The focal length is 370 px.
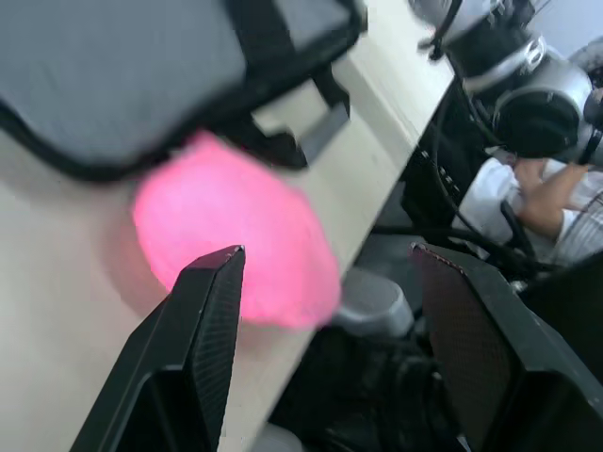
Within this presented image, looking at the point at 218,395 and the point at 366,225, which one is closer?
the point at 218,395

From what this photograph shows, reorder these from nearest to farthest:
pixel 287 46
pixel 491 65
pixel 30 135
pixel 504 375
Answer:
1. pixel 504 375
2. pixel 30 135
3. pixel 287 46
4. pixel 491 65

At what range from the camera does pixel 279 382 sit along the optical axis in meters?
0.194

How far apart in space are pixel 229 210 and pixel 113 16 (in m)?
0.099

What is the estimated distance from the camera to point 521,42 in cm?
30.4

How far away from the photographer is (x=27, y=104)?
143 millimetres

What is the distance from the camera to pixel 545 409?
57 mm

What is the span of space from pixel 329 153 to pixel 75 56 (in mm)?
172

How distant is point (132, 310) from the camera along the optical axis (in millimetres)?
161

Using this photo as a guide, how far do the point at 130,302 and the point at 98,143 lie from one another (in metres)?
0.069

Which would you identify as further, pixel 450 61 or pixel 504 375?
pixel 450 61

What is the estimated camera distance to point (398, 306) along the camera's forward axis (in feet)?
1.485

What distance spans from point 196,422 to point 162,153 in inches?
5.39

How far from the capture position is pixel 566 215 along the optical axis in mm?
1002

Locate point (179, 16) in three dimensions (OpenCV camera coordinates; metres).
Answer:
(-0.061, -0.103, 0.181)

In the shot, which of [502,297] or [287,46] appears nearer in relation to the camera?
[502,297]

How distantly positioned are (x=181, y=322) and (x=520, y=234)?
1.170 meters

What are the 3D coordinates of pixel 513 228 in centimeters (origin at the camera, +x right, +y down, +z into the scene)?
(60.3, 0.8, 106.0)

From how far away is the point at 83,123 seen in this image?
5.91 inches

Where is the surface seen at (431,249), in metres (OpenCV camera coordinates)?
(0.033, 0.006, 0.096)

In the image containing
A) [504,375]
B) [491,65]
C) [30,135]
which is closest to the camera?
[504,375]

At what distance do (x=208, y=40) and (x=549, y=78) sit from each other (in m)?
0.282

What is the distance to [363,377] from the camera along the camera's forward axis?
36.3 centimetres
